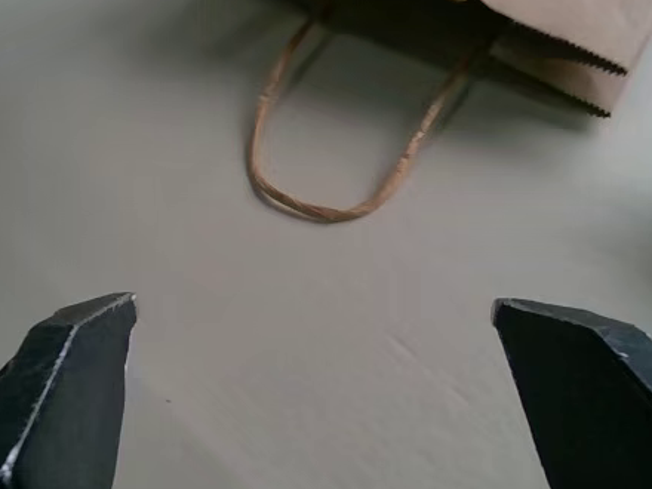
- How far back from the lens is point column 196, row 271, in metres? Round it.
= 0.20
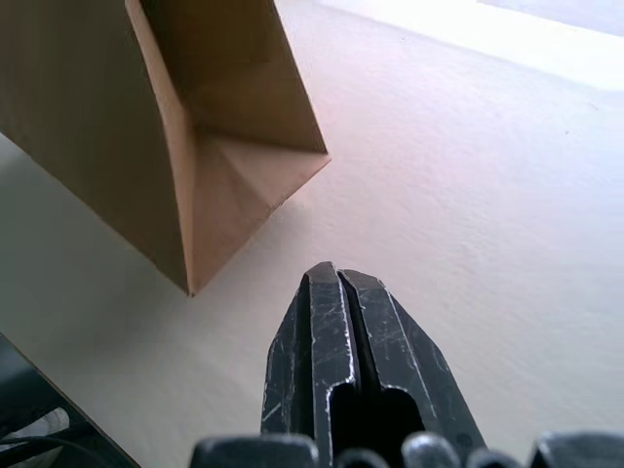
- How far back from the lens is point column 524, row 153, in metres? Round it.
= 0.20
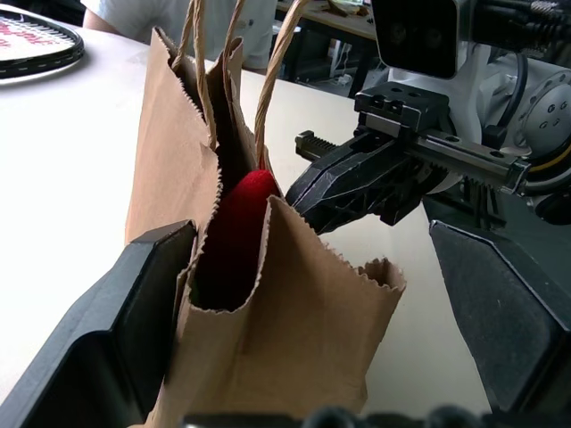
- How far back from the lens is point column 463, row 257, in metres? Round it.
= 0.09
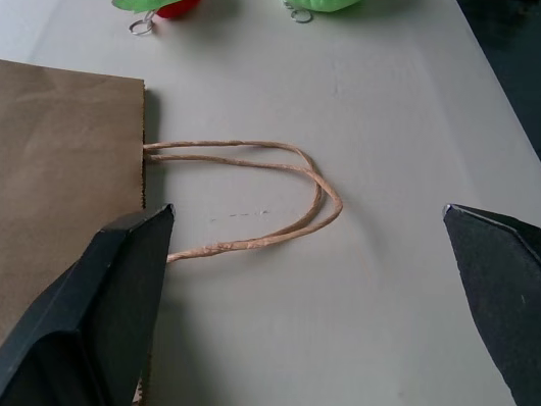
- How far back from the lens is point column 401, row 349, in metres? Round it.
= 0.17
